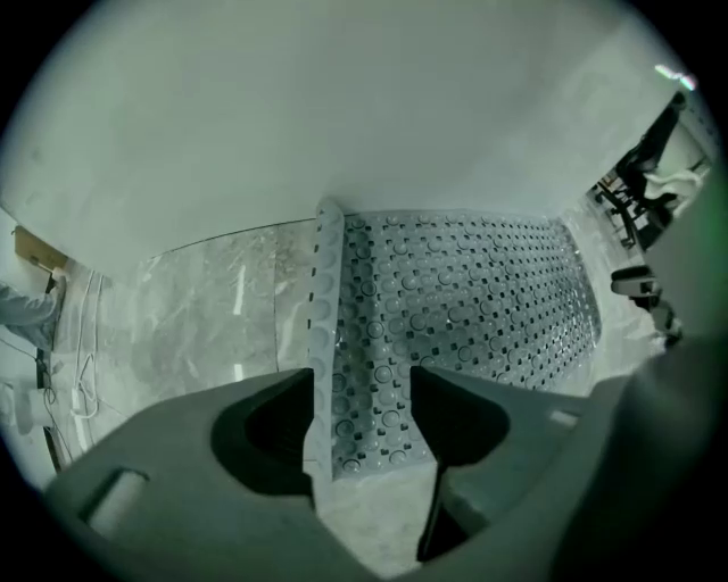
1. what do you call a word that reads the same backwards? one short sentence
It's called a palindrome.
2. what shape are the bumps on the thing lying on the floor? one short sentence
The bumps are round.
3. Which sits in front relative to the camera, the point at (x=379, y=161) or the point at (x=215, y=280)? Reply in plain English.
Between the point at (x=379, y=161) and the point at (x=215, y=280), the one that comes first in depth is the point at (x=379, y=161).
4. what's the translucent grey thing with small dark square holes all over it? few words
A bumpy plastic mat, partly rolled up
5. What's the length of the vector from the point at (x=215, y=280) to the point at (x=375, y=351)? Reply in plain English.
Straight-line distance, the point at (x=215, y=280) to the point at (x=375, y=351): 26.3 cm.
6. Length of the straight line joining the point at (x=486, y=230) and the mat at (x=375, y=342)? Reply in plain English.
A straight line from the point at (x=486, y=230) to the mat at (x=375, y=342) would be 28.4 cm long.
7. Of the mat at (x=375, y=342) and the point at (x=488, y=213), which is a longer way from the camera? Reply in plain English.
Seen from the camera, of the mat at (x=375, y=342) and the point at (x=488, y=213) the further one is the point at (x=488, y=213).
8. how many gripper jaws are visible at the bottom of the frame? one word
Two
